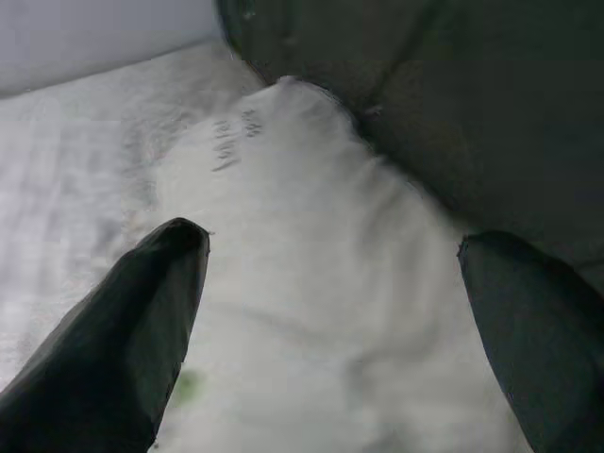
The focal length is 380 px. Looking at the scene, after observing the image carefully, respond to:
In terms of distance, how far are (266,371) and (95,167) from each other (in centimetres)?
71.9

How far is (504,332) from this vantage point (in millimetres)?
83

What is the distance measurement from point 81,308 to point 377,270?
0.883 feet

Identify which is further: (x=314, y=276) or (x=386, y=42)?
(x=386, y=42)

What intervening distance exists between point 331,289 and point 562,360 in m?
0.250

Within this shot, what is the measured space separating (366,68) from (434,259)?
10.57 inches

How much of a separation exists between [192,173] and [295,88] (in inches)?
9.04

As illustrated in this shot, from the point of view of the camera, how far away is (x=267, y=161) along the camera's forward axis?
1.494 feet

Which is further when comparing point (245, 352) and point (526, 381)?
point (245, 352)

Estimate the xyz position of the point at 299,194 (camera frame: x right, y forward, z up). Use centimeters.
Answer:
(-0.4, 39.8, 2.8)

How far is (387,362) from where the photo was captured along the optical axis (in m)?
0.271

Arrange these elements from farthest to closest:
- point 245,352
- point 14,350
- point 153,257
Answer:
point 14,350 > point 245,352 > point 153,257

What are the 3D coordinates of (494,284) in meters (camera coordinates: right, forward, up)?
(0.044, 0.087, -0.014)

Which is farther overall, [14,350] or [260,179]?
[14,350]

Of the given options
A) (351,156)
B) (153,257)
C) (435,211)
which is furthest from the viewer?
(351,156)

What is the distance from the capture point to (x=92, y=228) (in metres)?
0.684

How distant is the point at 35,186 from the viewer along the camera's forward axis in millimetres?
815

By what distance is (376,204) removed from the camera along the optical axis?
1.202ft

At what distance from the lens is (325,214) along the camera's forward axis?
367mm

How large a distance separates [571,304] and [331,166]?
1.188 feet

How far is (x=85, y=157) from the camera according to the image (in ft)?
2.853

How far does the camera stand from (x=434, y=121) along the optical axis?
37.2cm

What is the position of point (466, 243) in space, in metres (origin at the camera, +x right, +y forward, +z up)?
(0.044, 0.104, -0.006)
